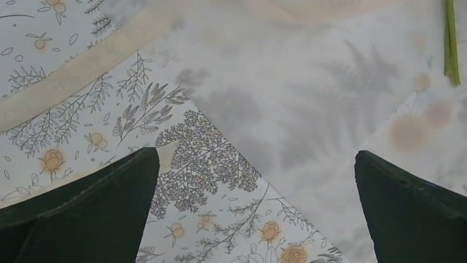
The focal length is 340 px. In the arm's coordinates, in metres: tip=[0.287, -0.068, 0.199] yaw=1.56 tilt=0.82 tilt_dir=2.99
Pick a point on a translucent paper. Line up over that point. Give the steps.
Translucent paper: pixel (304, 31)
Where the gripper would land: (231, 121)
Offset right in the picture ≈ 0.071 m
Offset up in the picture ≈ 0.088 m
Picture right, in the arm's axes = (cos(yaw), sin(yaw)) = (cos(1.56), sin(1.56)) = (0.011, 1.000)
Picture up, in the arm's axes = (-sin(yaw), cos(yaw)) = (-1.000, 0.011)
Move = offset right × picture right + offset up × picture up = 0.071 × (0.011, 1.000) + 0.088 × (-1.000, 0.011) = (-0.087, 0.072) m
Target = tip + move = (0.287, -0.068) + (-0.087, 0.072) = (0.200, 0.004) m
Distance to move = √((-0.087)² + 0.072²) = 0.113 m
Lined up to begin with (within 0.02 m)? 0.113 ≥ 0.02, so no
